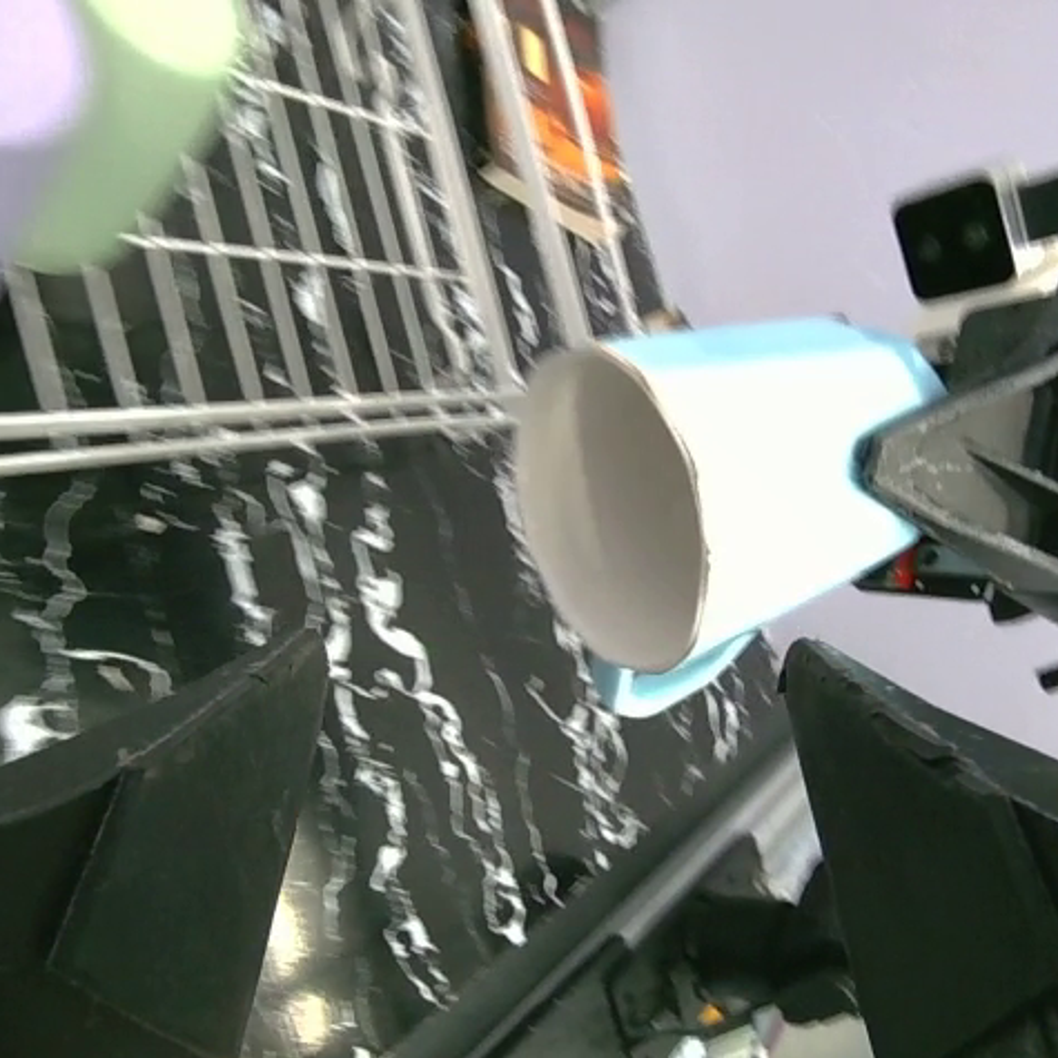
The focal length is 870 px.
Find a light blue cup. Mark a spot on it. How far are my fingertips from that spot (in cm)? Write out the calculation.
Where the fingertips would meet: pixel (557, 655), depth: about 14.9 cm
Light blue cup: pixel (691, 500), depth: about 18.5 cm
Forward = object depth - fingertip depth = 18.5 - 14.9 = 3.6 cm
Right of the fingertips: about 2.8 cm
Down from the fingertips: about -2.8 cm
Straight-line distance = sqrt(forward^2 + right^2 + down^2) = sqrt(3.6^2 + 2.8^2 + (-2.8)^2) = 5.4 cm
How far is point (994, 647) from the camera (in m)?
0.728
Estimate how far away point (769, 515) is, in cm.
19.2
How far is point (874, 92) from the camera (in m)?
0.700
